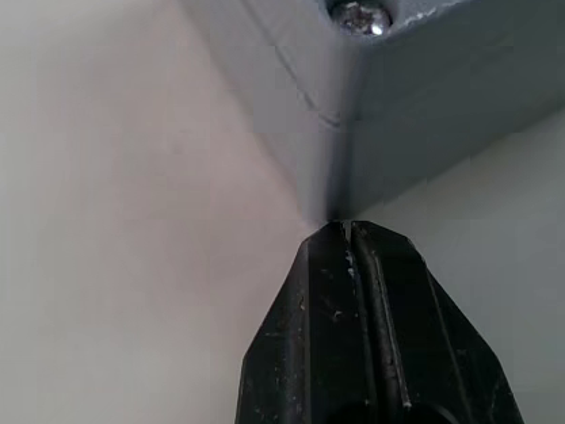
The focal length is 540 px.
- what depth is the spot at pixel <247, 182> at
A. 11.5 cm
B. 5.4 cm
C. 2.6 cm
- A.
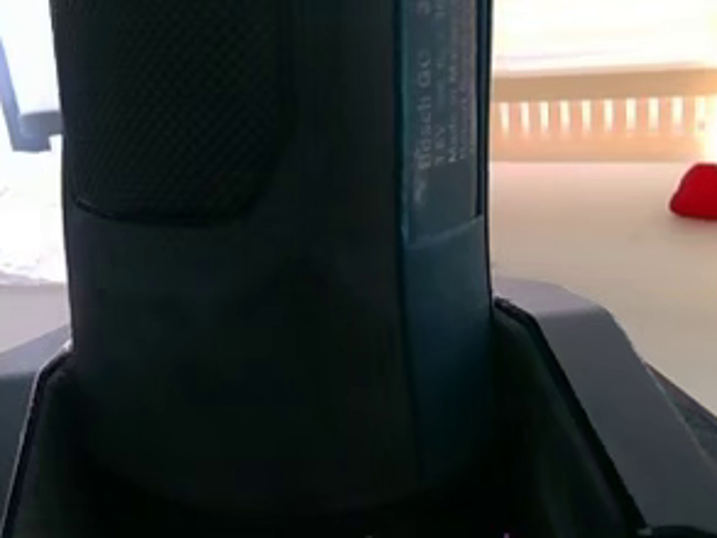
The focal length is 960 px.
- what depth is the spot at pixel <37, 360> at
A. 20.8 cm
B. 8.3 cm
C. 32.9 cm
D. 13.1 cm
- B.
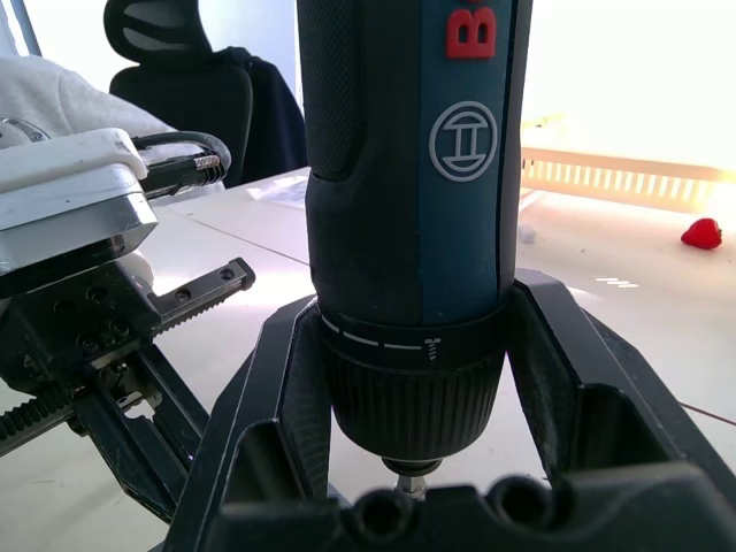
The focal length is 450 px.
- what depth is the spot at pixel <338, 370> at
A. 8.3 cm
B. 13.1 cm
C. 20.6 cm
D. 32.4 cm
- A.
